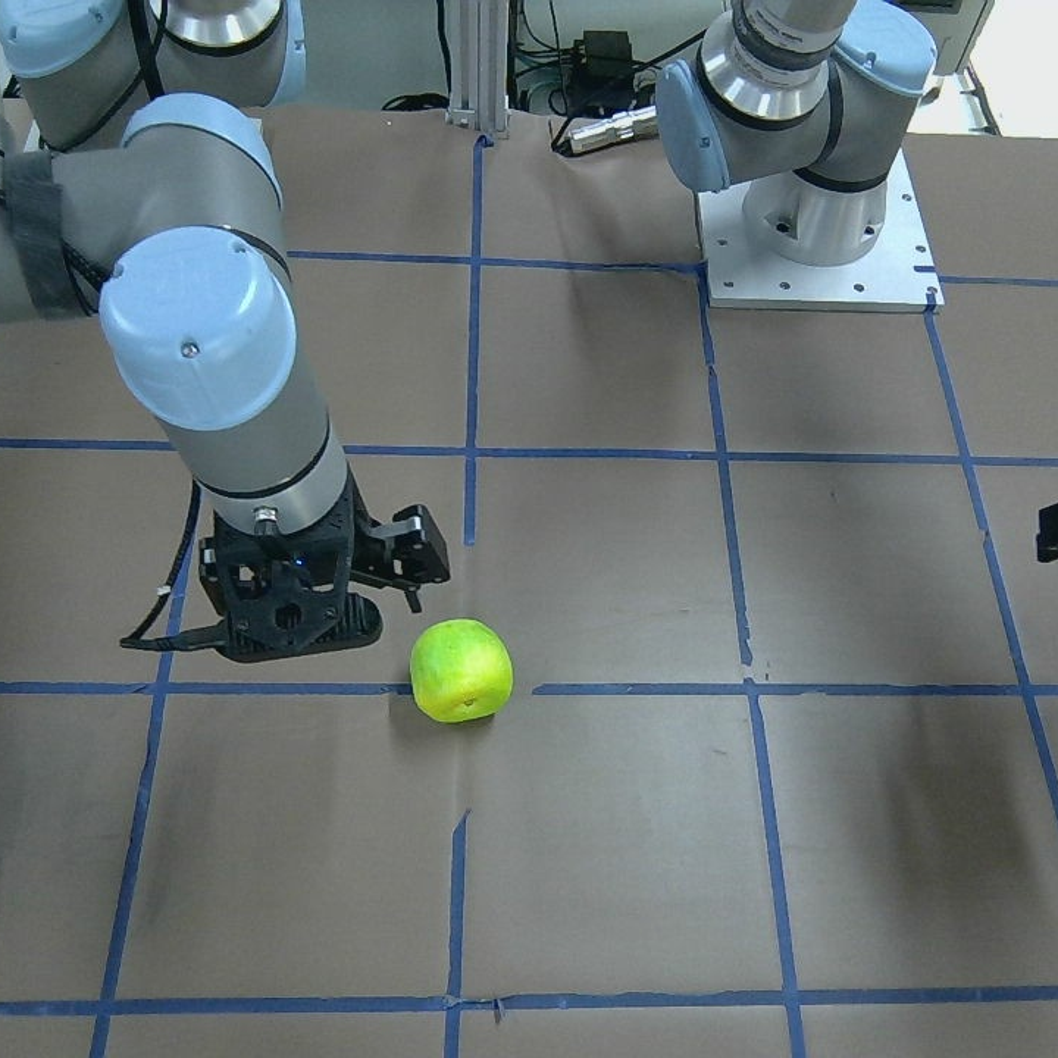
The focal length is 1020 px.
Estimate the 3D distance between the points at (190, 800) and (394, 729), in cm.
16.5
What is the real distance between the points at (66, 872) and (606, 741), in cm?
42.2
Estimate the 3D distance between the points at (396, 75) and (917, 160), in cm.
144.4
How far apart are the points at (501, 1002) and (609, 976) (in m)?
0.080
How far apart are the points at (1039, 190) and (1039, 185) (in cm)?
0.7
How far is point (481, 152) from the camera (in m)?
1.163
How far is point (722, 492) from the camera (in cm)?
96.3
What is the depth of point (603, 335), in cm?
104.6
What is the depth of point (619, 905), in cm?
77.1
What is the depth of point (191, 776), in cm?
80.5
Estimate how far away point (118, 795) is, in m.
0.797
